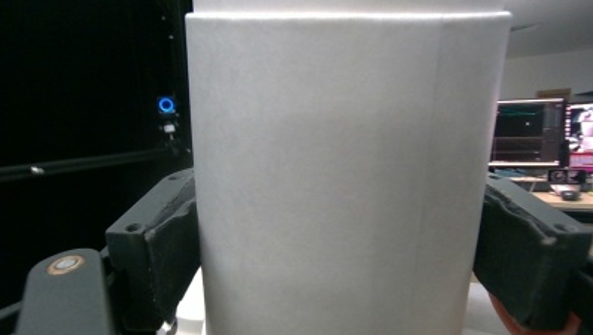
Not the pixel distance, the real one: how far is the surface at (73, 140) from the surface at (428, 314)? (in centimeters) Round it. Around 126 cm, point to point.
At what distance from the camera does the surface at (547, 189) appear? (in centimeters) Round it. About 152 cm.
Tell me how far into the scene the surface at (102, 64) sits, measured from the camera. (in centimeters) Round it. The camera is 112 cm from the surface at (102, 64).
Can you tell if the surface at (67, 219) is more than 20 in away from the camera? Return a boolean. true
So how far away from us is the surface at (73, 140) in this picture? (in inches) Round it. Its depth is about 42 in.
